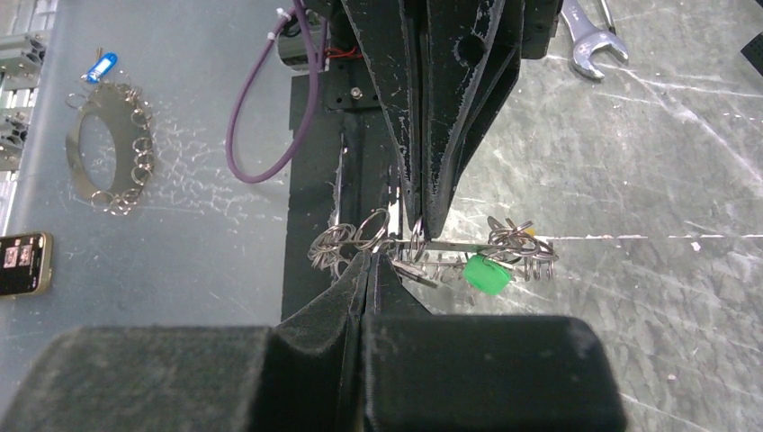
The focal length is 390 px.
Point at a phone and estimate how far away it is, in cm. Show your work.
Position in the image: (27, 247)
Edge pixels: (26, 234), (26, 293)
Apparent size = 293 - 234 = 59 px
Physical size ≈ 7.1 cm
Depth = focal length · physical size / apparent size = 390 · 7.1 / 59 = 46.9 cm
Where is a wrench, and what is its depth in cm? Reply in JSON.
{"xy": [592, 40], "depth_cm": 37.8}
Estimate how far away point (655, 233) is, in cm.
33.8
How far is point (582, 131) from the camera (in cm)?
36.9
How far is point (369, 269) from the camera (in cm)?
12.3
